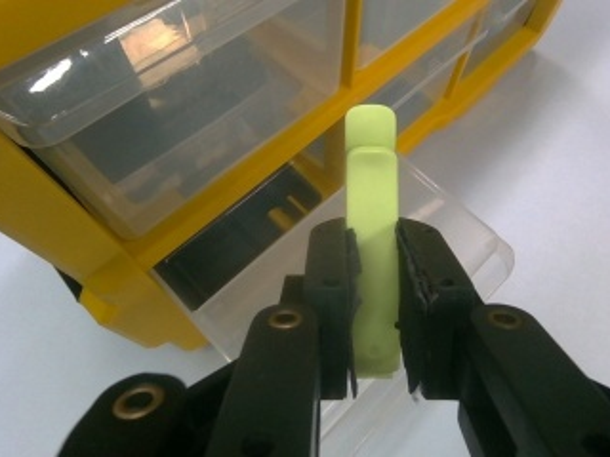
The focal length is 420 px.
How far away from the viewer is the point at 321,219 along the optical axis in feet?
0.671

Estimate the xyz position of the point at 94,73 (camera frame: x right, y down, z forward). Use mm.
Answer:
(-51, -38, 103)

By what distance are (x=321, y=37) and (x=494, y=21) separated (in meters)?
0.163

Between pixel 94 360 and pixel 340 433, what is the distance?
0.494 feet

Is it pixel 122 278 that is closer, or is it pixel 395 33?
pixel 122 278

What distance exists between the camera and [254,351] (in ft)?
0.206

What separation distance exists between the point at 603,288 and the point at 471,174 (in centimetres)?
12.0

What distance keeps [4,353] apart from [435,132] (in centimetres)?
33.0

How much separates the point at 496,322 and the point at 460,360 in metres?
0.011

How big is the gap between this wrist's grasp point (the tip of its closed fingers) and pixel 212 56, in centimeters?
8.0

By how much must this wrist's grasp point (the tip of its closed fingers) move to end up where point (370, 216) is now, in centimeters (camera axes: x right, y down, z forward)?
(-0.3, -1.0, -2.5)

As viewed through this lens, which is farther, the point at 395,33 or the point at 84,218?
the point at 395,33

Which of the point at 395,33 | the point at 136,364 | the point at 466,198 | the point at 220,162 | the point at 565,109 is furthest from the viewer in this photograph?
the point at 565,109

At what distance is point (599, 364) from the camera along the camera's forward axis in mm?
245

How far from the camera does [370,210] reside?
0.288ft

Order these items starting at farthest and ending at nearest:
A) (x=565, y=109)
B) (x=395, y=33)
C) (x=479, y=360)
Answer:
(x=565, y=109), (x=395, y=33), (x=479, y=360)

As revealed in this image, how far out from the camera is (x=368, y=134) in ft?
0.291

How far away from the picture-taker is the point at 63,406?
24.2cm

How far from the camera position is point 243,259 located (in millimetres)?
270

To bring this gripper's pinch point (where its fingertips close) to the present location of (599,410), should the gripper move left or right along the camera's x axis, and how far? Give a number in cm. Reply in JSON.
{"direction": "right", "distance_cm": 1.9}

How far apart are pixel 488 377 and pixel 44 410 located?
0.263 metres

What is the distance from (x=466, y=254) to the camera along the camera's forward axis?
0.576 feet

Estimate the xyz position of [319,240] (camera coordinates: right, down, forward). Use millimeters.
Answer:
(3, 3, 88)

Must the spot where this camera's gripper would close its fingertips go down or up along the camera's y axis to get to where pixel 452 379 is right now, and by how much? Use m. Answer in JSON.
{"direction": "down", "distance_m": 0.021}

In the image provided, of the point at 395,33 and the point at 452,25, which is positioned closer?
the point at 395,33

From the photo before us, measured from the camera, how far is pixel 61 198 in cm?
11.3

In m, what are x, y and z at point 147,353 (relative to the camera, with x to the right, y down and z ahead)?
(-0.094, 0.075, 0.253)
